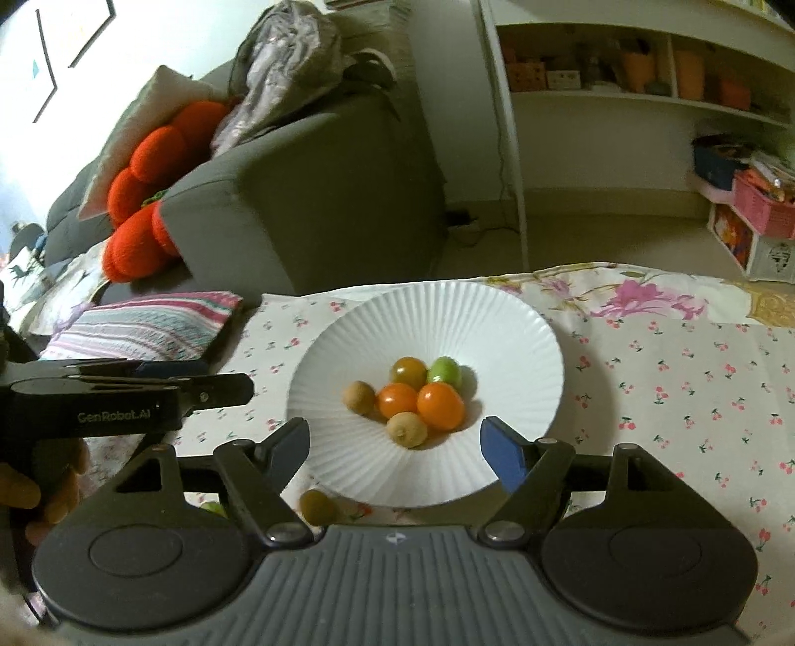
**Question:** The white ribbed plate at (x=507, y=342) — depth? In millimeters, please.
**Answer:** Looks like 288 mm.

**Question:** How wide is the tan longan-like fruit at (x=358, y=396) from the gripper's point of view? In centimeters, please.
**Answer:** About 2.6 cm.

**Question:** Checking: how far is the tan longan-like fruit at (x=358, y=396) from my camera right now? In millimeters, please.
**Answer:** Its depth is about 277 mm.

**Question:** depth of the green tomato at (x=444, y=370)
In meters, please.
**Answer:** Depth: 0.283 m.

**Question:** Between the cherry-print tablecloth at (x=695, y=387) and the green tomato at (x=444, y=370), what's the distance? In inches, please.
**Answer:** Estimated: 8.7 in.

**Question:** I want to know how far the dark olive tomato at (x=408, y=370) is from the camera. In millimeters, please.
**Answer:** Close to 291 mm.

